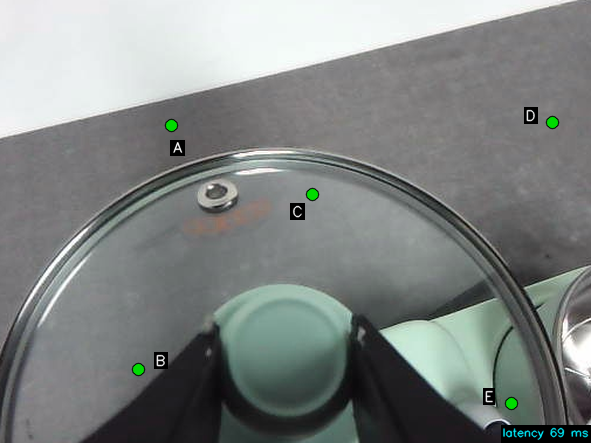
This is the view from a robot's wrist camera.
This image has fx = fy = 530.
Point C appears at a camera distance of 0.18 metres.
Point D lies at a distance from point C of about 0.48 metres.
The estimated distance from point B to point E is 0.29 metres.
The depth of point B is 0.18 metres.
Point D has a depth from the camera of 0.57 metres.
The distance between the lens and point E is 0.38 metres.
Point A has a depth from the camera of 0.54 metres.
